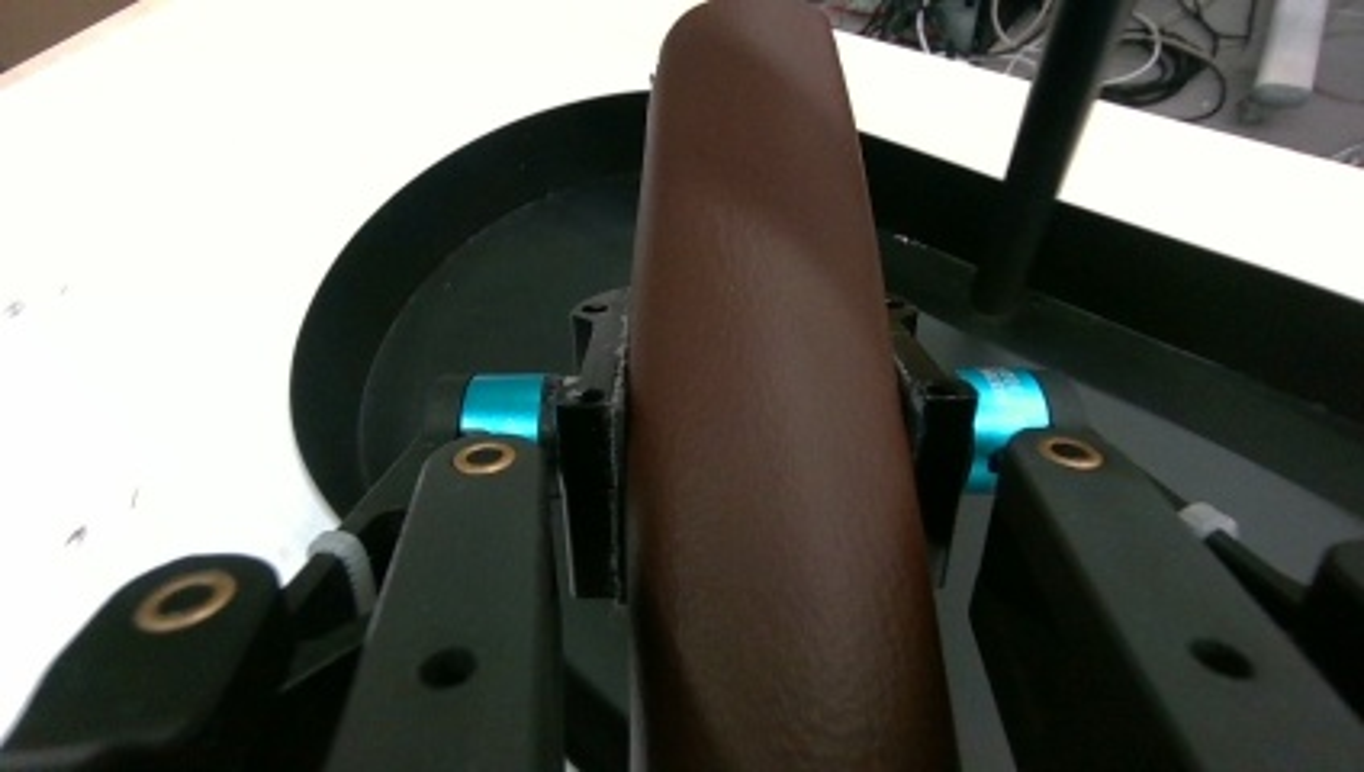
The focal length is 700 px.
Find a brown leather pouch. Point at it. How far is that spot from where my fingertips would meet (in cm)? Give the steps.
Where the fingertips would meet: at (736, 426), depth ≈ 11.2 cm
Brown leather pouch: at (757, 400), depth ≈ 7.8 cm
Ahead = object depth - fingertip depth = 7.8 - 11.2 = -3.4 cm
Right of the fingertips ≈ 0.0 cm
Down from the fingertips ≈ -0.5 cm
Distance = √(ahead² + right² + down²) = √((-3.4)² + 0.0² + (-0.5)²) = 3.4 cm
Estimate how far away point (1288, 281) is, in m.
0.137
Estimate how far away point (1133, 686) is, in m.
0.050
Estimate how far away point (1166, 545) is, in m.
0.061
